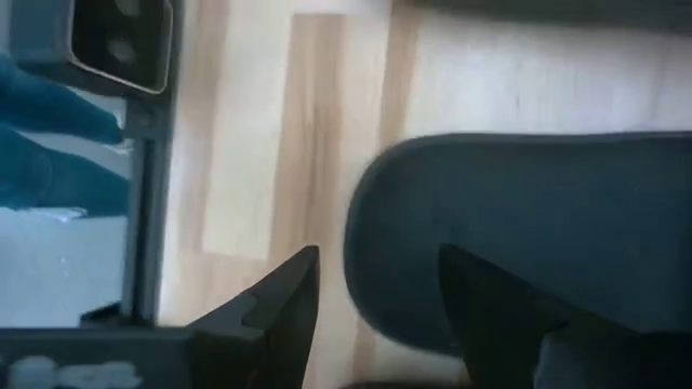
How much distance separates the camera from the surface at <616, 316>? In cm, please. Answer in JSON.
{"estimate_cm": 12.3}
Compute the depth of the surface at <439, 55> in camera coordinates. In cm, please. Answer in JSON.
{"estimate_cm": 13.9}
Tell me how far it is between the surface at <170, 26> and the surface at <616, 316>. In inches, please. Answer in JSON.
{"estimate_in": 8.4}
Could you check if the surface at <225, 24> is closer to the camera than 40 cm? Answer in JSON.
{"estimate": true}
